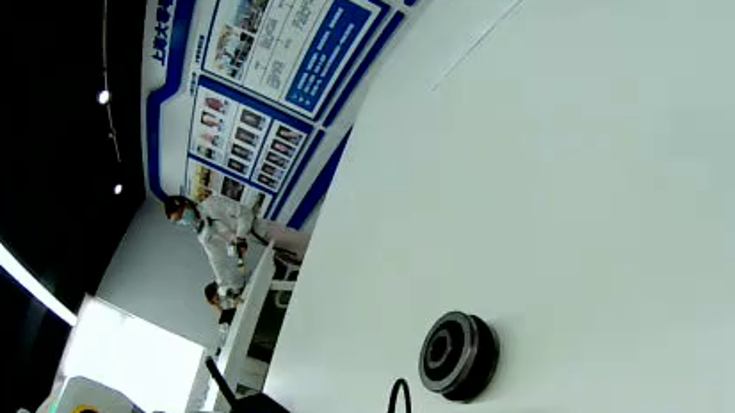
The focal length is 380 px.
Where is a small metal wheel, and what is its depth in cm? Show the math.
Pixel: (460, 349)
Opposite edges: (443, 394), (475, 317)
Apparent size = sqrt((475 - 443)^2 + (394 - 317)^2) = 83 px
Real size: about 4.0 cm
Depth = focal length * real size / apparent size = 380 * 4.0 / 83 = 18.3 cm
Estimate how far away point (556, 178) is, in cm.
18.4
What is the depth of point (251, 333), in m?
1.916
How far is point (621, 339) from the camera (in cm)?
11.5
